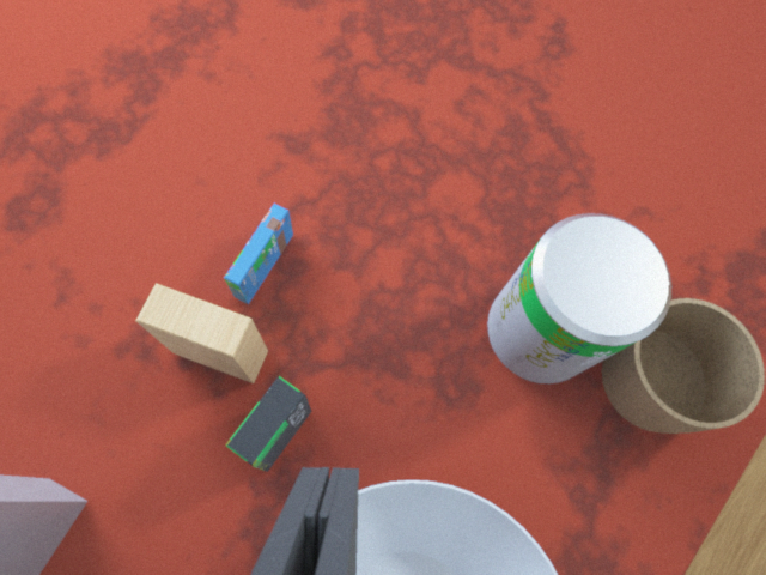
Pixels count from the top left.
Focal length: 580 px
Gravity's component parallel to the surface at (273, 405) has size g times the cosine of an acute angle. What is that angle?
90 deg.
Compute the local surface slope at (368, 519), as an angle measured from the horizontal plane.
50 deg.
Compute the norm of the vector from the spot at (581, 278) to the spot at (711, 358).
15 cm.
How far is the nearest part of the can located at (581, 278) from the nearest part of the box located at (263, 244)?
15 cm.
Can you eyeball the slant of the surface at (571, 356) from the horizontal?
90 deg.
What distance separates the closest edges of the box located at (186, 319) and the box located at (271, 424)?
2 cm.
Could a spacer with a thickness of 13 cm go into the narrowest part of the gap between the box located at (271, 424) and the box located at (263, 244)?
No.
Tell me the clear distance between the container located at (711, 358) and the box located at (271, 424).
19 cm.
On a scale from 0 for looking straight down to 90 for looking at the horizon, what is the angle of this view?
20 deg.
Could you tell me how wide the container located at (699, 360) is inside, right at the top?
7 cm.
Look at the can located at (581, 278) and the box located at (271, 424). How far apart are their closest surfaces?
13 cm.
